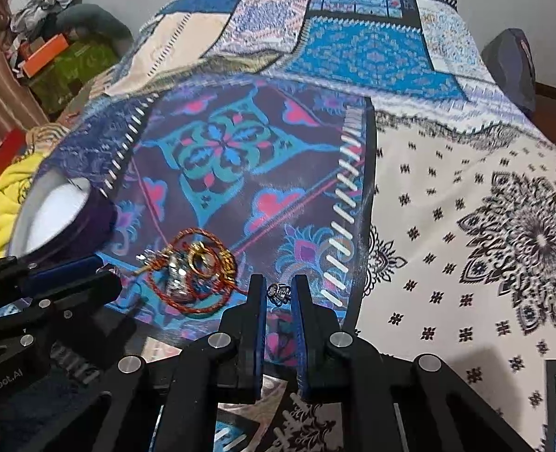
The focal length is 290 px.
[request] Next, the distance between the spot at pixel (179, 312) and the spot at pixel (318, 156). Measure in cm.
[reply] 13.0 cm.
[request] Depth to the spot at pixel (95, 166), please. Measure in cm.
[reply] 23.7 cm.
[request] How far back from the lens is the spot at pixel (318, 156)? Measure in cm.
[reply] 18.1 cm.
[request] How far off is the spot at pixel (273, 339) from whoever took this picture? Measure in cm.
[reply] 14.6 cm.
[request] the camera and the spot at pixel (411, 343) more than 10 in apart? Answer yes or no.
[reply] No.
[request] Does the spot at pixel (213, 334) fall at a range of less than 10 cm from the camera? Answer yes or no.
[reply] Yes.
